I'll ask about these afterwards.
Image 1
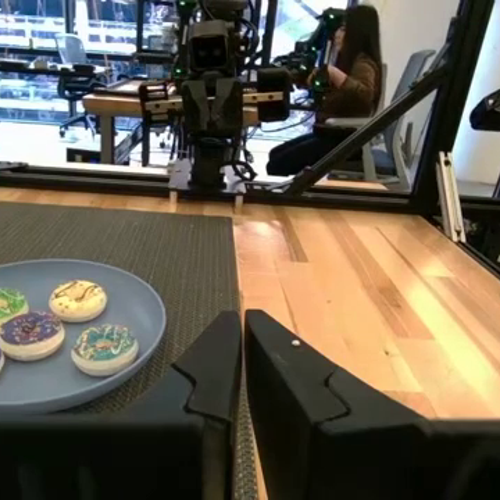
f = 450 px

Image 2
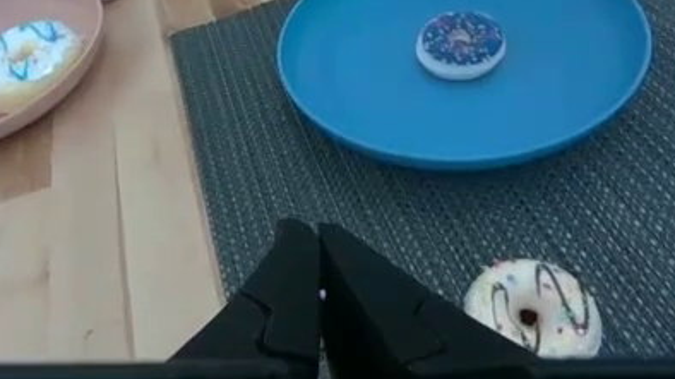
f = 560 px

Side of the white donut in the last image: left.
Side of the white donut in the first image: left.
